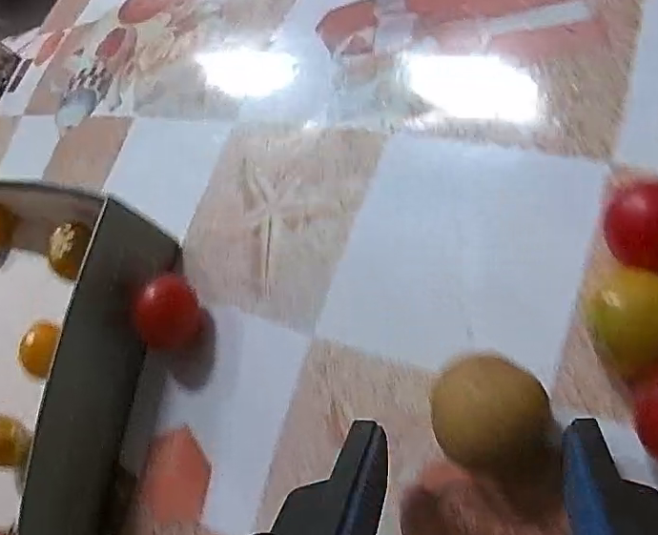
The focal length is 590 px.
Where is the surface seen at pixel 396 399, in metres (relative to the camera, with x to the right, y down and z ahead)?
(0.016, 0.033, 0.145)

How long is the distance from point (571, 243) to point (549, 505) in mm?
64

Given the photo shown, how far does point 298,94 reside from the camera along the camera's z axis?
0.653ft

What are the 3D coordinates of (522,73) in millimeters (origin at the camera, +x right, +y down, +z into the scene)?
(54, -57, 158)

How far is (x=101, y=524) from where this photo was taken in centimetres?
18.1

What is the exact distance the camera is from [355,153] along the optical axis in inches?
6.98

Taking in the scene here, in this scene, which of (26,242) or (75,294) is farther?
(26,242)

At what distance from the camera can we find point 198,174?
211 mm

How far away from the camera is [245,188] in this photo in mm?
196

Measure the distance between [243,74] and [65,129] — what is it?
125mm

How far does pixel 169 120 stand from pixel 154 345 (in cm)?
10.1

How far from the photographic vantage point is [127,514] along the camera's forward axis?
17.9 centimetres

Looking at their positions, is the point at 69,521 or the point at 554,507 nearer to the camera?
the point at 554,507

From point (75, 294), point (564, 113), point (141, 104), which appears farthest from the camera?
point (141, 104)

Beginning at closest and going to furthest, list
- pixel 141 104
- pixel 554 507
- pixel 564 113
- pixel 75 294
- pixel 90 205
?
1. pixel 554 507
2. pixel 564 113
3. pixel 75 294
4. pixel 90 205
5. pixel 141 104

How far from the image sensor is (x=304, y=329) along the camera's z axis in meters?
0.165

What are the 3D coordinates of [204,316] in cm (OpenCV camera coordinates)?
(-4.1, 1.5, 18.6)

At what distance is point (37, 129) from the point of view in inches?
11.95

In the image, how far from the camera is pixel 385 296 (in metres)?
0.156

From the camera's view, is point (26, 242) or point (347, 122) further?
point (26, 242)

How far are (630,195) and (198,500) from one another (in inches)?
5.73

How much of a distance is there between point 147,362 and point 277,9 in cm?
14.5

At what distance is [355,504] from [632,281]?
0.070 metres
